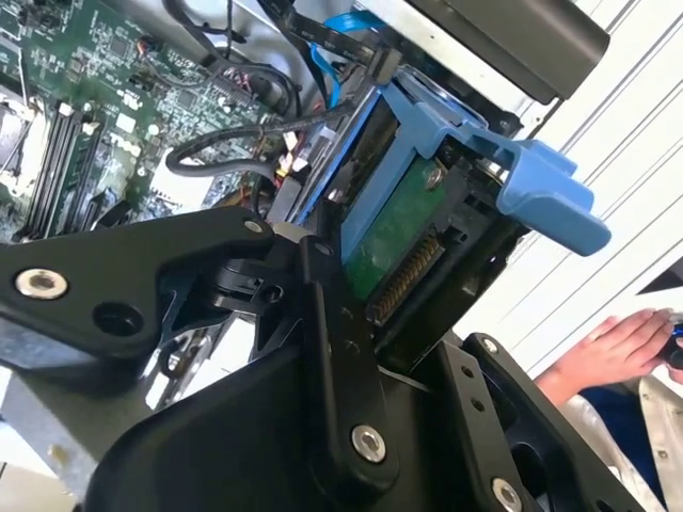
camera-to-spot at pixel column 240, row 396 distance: 0.071 m
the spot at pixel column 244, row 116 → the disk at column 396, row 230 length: 0.267 m
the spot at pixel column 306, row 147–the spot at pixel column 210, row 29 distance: 0.124 m
